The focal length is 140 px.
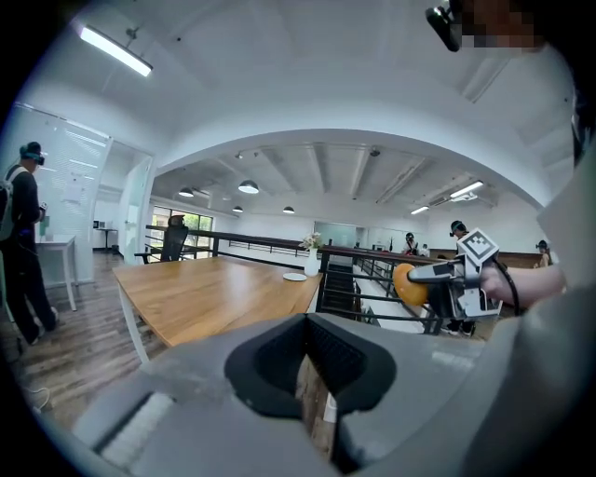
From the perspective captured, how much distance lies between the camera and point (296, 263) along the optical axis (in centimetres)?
623.2

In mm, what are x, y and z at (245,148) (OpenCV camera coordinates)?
(-738, -1246, 1629)

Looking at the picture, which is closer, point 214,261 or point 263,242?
point 214,261

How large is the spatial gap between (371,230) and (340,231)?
1.370 metres

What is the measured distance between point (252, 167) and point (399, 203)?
6363mm

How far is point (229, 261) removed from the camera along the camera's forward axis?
1155 mm

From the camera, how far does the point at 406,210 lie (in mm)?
5457

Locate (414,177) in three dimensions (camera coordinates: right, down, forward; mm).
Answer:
(3637, -2013, 3509)

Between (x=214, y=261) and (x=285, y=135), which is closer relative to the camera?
(x=214, y=261)

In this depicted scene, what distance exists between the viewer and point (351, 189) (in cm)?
558.5

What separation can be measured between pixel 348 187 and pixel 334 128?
4774 mm

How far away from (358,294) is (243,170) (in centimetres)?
542.9

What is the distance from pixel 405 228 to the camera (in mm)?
5430

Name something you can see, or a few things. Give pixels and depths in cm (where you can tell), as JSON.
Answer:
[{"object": "food", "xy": [407, 284], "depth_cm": 22.0}, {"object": "person", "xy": [23, 243]}]

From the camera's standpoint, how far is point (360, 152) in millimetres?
3189

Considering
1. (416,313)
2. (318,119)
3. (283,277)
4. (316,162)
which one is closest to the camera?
(283,277)

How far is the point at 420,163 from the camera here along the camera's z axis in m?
2.599

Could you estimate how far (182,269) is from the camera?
685 mm
